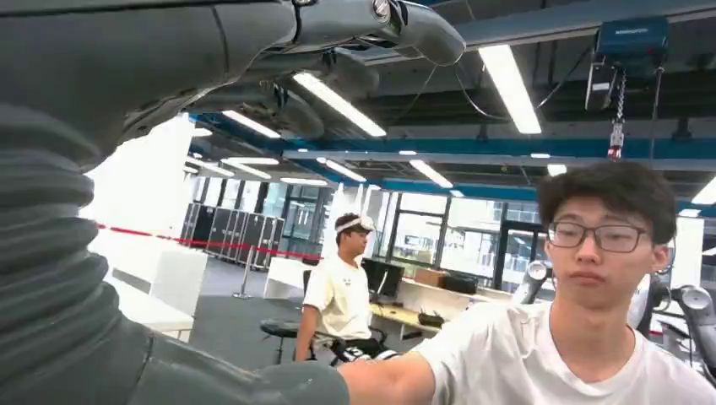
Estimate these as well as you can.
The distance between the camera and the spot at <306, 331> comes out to 208 centimeters.
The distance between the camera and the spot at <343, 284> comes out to 229 centimeters.
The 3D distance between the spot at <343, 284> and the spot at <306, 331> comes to 36 centimeters.
